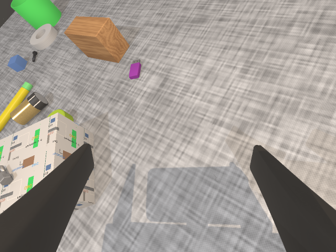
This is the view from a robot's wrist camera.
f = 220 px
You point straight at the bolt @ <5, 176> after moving 19.8 cm to the left and 10.0 cm down.
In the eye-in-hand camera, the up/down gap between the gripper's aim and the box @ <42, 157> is 8.3 cm down.
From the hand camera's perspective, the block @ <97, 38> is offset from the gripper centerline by 3.6 cm up.
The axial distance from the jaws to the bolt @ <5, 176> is 9.7 cm.
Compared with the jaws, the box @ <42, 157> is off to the left.
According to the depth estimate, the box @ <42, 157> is 27.2 cm from the camera.
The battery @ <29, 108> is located 39.4 cm from the end effector's fingertips.
